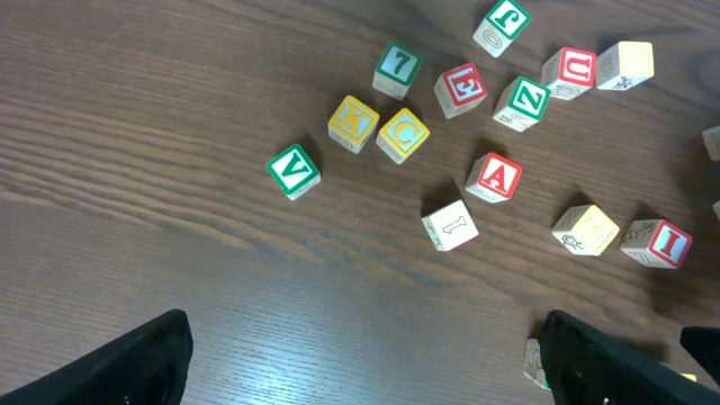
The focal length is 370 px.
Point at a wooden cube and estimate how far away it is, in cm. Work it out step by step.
Position in the image: (586, 231)
Endpoints: (566, 212), (604, 248)
Size in pixels = √((604 - 566)² + (248 - 212)²) = 52 px
Real size ≈ 4.0 cm
Depth = focal length · real size / size in pixels = 370 · 4.0 / 52 = 28.5 cm
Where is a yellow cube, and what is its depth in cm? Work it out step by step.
Position in the image: (403, 134)
Endpoints: (385, 152), (419, 119)
Size in pixels = √((419 - 385)² + (152 - 119)²) = 47 px
Real size ≈ 3.7 cm
Depth = focal length · real size / size in pixels = 370 · 3.7 / 47 = 29.1 cm
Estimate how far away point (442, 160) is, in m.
0.31
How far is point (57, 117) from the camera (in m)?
0.30
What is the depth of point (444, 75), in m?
0.29
